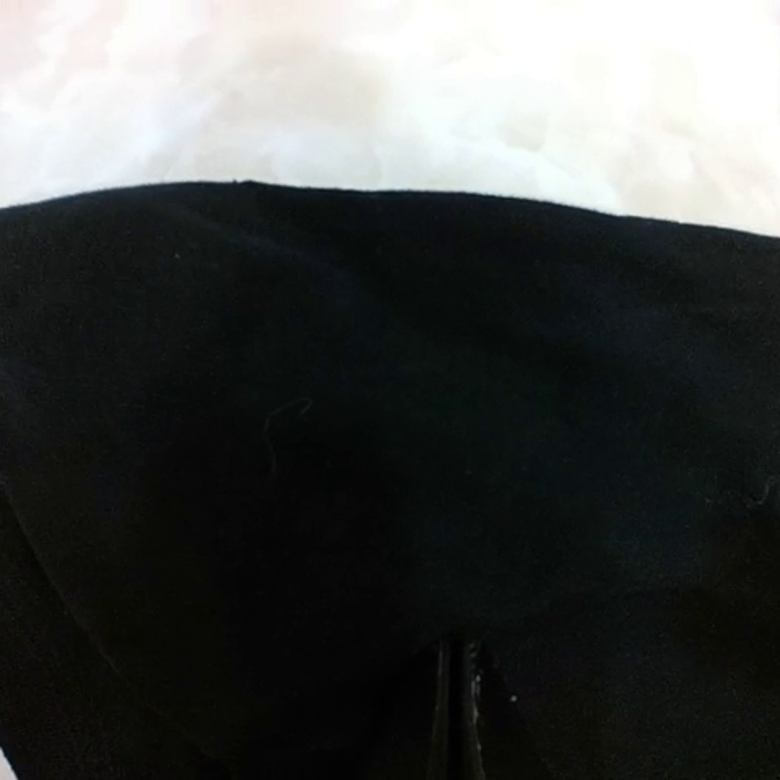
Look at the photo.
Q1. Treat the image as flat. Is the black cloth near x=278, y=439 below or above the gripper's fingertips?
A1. Above

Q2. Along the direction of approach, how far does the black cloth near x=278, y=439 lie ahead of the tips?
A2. 1.7 cm

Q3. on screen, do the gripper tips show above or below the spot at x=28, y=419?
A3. Below

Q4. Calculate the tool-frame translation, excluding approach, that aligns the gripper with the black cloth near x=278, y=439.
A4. Left: 3.0 cm / up: 3.9 cm

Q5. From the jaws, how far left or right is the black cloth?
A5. Left: 3.0 cm

